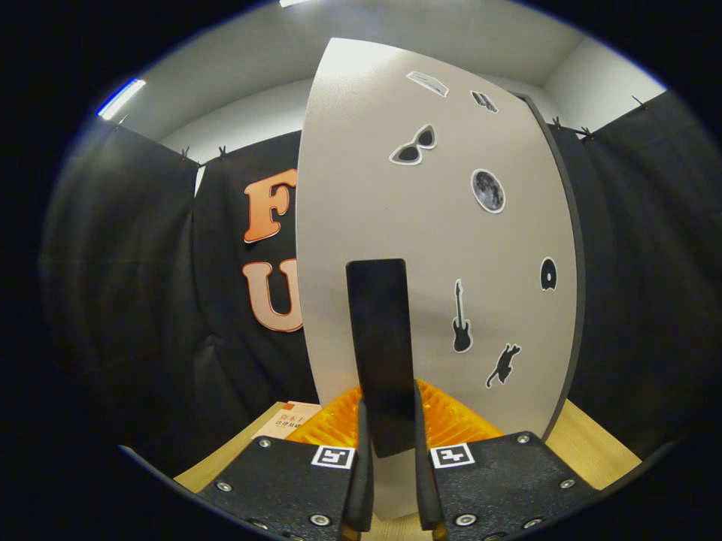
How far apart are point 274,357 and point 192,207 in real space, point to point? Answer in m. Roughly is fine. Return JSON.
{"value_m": 0.78}
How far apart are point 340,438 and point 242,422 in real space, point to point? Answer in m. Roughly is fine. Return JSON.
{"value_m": 1.01}
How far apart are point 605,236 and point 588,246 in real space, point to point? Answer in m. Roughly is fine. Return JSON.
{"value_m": 0.10}
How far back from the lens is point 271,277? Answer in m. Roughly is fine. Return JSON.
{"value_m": 0.73}
